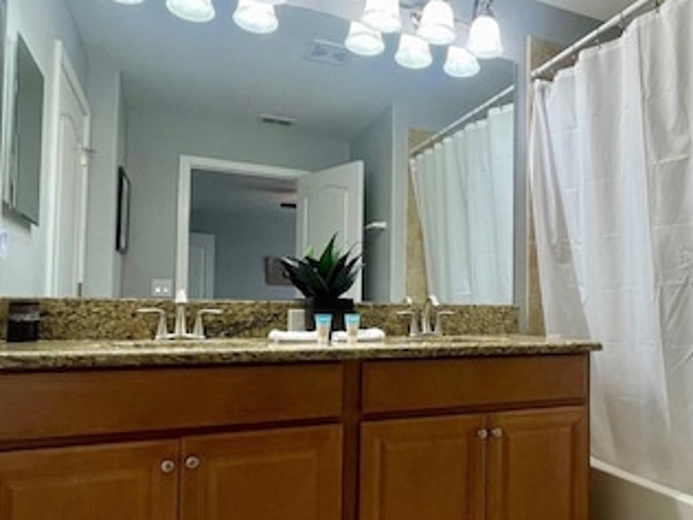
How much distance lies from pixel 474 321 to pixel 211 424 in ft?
3.93

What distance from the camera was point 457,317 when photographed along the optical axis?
2156 mm

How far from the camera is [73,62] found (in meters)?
1.99

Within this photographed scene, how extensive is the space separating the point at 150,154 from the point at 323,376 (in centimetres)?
104

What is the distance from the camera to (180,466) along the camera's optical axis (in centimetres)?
128

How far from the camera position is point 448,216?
2.25 meters

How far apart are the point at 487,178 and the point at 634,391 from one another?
106 centimetres

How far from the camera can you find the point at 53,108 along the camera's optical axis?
1.91 m

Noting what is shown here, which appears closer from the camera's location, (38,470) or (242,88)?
(38,470)

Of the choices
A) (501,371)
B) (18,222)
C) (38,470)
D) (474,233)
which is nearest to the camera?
(38,470)

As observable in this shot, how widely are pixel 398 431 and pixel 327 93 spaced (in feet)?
4.27

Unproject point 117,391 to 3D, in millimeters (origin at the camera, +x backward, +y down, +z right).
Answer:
(-1270, 275, -441)

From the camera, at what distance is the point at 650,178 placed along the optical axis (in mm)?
1634

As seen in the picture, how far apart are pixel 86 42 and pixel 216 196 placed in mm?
578

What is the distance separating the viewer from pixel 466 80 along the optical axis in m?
2.30

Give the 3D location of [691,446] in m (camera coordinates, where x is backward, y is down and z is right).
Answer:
(-1.48, 0.57, 1.05)

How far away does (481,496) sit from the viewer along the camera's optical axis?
4.74 ft

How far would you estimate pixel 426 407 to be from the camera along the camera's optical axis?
144cm

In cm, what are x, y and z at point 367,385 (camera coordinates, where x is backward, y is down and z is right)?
(-141, 32, 7)

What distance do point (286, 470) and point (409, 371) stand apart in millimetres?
372

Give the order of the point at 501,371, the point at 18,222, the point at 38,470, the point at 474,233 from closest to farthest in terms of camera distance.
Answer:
the point at 38,470 < the point at 501,371 < the point at 18,222 < the point at 474,233

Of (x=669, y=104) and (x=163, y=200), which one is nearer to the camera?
(x=669, y=104)

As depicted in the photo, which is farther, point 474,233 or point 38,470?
point 474,233
